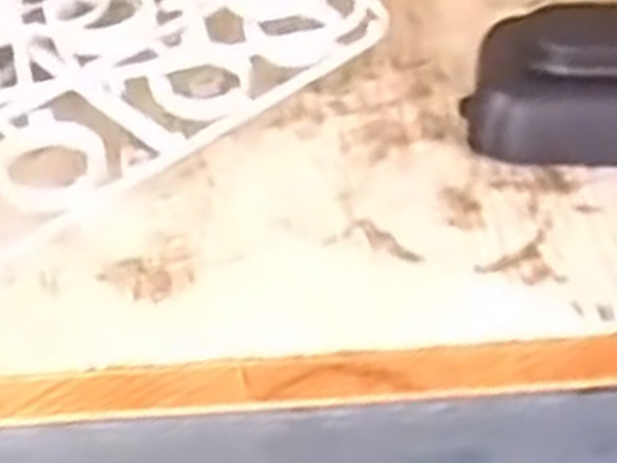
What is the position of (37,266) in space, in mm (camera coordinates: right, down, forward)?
(-64, 8, 278)

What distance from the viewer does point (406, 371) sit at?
0.828 feet

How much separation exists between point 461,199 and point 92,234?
0.297ft

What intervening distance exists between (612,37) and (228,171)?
0.103 metres

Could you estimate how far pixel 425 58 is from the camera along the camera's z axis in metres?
0.345

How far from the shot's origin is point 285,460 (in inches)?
11.14

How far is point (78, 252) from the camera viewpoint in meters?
0.281

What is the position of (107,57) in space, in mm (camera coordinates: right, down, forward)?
(-53, -46, 312)

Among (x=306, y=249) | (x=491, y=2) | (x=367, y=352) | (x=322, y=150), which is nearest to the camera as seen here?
(x=367, y=352)

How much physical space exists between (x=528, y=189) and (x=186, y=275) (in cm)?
8.7

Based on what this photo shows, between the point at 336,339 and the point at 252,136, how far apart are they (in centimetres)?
8.7

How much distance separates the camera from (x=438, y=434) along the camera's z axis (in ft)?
0.920

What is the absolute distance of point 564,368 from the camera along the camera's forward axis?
25.3 centimetres

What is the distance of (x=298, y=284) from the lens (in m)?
0.267

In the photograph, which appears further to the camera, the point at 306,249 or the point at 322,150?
the point at 322,150

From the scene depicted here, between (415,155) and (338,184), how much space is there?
0.92 inches

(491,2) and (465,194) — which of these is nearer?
(465,194)

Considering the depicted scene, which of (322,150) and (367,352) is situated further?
(322,150)

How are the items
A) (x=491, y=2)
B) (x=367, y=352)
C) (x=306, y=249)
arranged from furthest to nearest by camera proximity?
1. (x=491, y=2)
2. (x=306, y=249)
3. (x=367, y=352)

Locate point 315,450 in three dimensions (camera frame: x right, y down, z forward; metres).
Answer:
(0.002, 0.053, 0.282)

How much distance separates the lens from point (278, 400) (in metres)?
0.255

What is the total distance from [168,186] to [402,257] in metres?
0.066

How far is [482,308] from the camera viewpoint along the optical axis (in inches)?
10.13
